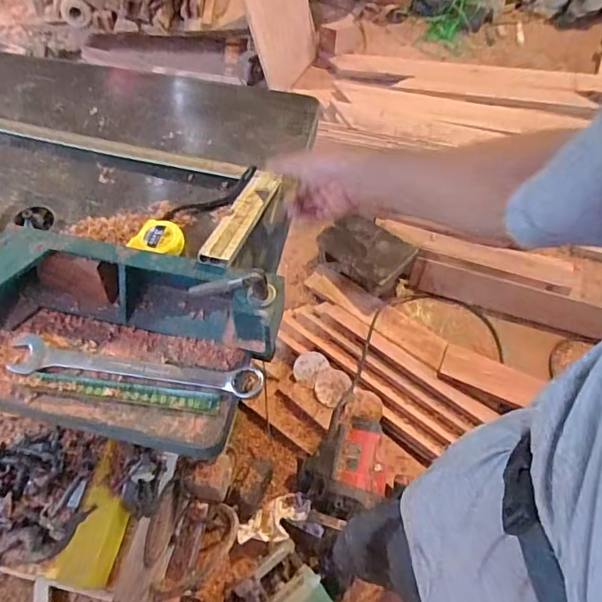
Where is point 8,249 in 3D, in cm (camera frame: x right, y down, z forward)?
(-31.6, -5.6, 52.2)

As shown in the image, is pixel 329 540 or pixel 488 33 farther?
pixel 488 33

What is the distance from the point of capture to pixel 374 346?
1.427 meters

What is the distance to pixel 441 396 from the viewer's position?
1365mm

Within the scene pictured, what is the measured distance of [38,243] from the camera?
1.721 feet

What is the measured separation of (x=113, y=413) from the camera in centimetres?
50.6

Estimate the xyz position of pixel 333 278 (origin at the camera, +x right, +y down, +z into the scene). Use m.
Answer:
(0.100, -0.070, 1.572)

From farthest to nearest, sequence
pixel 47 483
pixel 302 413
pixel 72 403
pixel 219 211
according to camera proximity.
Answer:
1. pixel 302 413
2. pixel 47 483
3. pixel 219 211
4. pixel 72 403

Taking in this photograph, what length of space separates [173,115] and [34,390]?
45.2 cm

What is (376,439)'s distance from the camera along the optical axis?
1195mm

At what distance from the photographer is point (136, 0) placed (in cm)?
179.1

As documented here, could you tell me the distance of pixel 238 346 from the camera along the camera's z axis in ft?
1.792

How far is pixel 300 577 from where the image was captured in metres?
1.090

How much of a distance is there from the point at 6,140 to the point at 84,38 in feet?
5.061

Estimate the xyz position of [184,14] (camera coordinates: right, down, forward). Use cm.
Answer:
(-44.7, -109.2, 188.8)

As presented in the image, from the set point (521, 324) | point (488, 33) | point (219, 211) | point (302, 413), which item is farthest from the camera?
point (488, 33)

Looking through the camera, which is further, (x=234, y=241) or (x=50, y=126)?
(x=50, y=126)

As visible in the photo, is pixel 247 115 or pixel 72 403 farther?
pixel 247 115

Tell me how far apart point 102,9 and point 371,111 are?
106.7 cm

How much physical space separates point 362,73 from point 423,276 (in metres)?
1.061

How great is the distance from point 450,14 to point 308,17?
2.924 feet

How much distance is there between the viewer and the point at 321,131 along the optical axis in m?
1.821

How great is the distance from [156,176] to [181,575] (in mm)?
883
